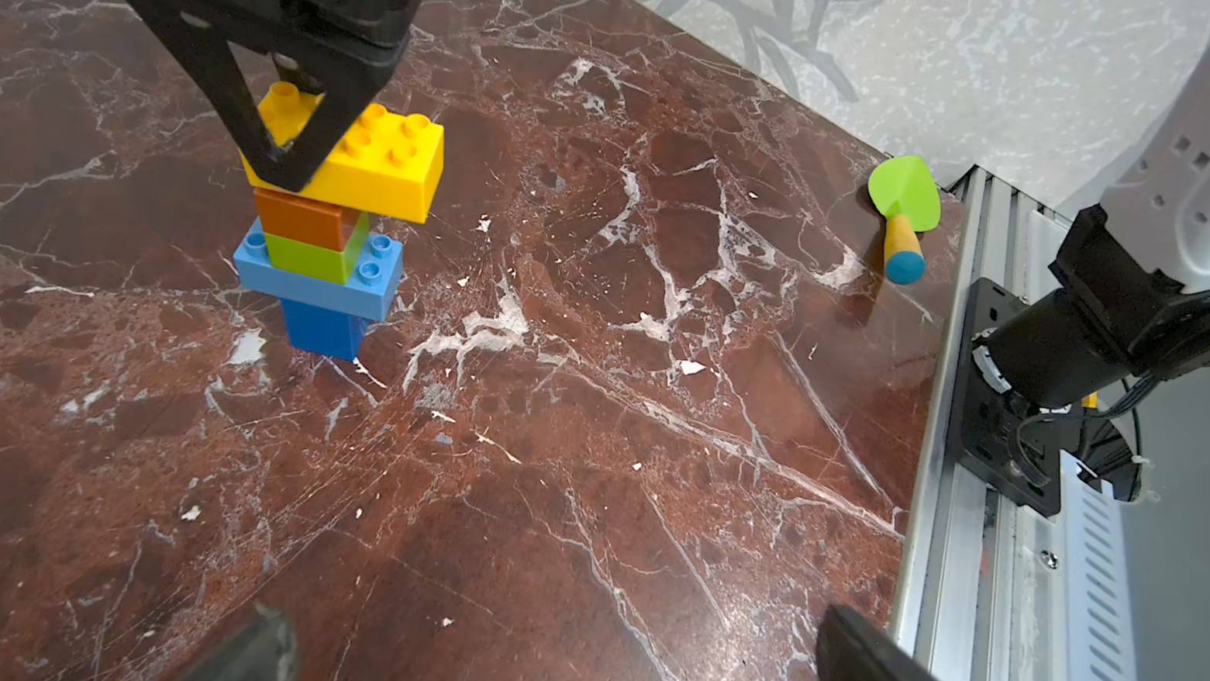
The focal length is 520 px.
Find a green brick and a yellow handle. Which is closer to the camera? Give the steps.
Green brick: pixel (317, 261), depth ≈ 21.8 cm
Yellow handle: pixel (901, 242), depth ≈ 41.0 cm
Depths: 21.8 < 41.0
Closer: green brick
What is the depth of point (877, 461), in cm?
32.3
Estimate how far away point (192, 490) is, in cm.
22.2
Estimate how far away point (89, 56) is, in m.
0.343
